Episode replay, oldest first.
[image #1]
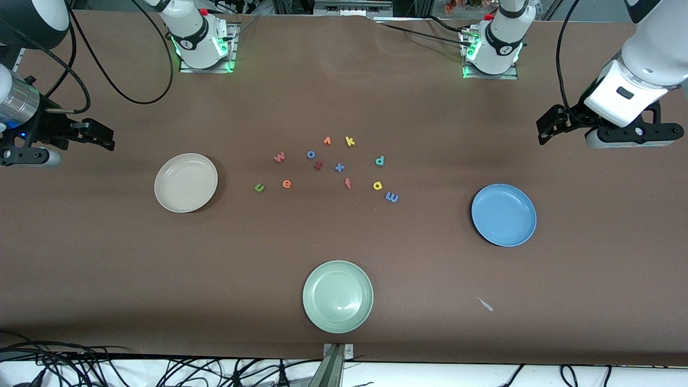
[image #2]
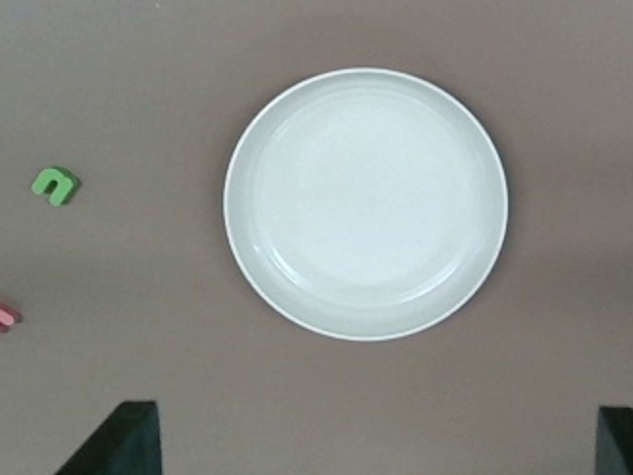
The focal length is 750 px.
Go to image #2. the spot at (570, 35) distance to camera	49.1 cm
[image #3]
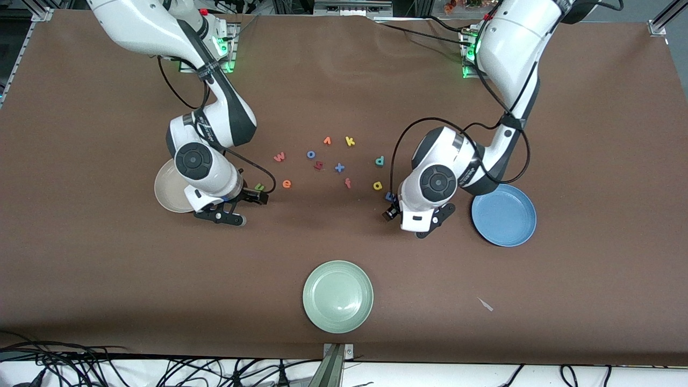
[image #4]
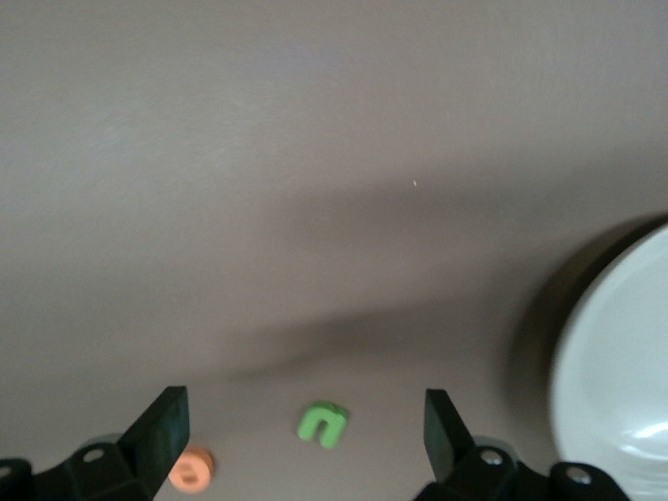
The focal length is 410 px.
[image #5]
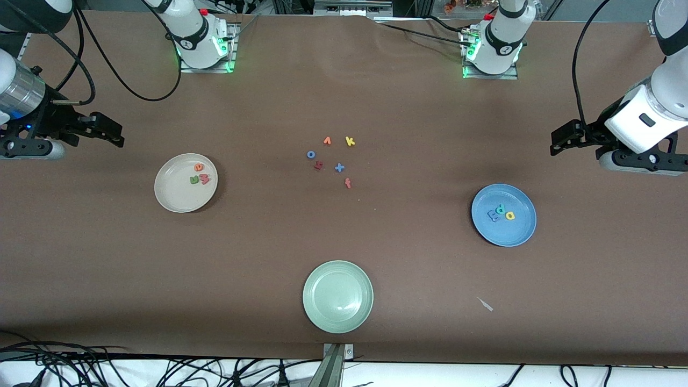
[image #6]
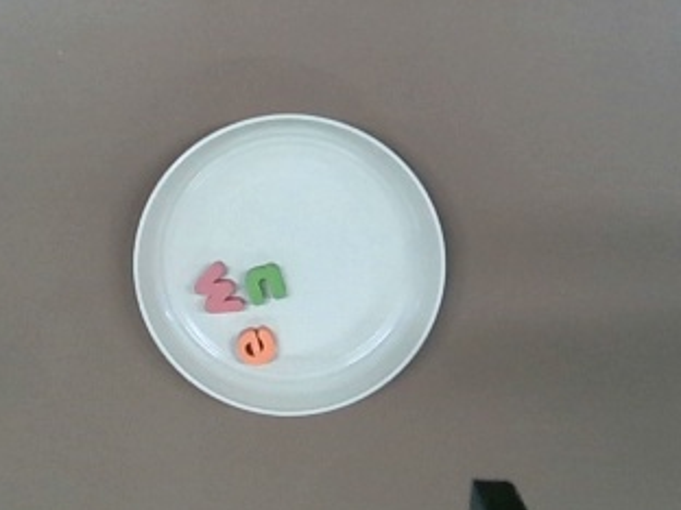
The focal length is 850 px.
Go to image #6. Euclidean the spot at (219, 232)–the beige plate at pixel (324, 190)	7.4 cm
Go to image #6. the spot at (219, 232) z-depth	55.0 cm
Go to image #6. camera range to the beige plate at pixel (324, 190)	54.6 cm
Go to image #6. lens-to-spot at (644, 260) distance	57.2 cm
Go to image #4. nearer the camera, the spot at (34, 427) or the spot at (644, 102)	The spot at (644, 102)
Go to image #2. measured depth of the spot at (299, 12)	51.0 cm
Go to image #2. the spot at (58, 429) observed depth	63.6 cm
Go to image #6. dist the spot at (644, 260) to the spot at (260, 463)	29.3 cm
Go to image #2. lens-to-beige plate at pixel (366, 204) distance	54.3 cm
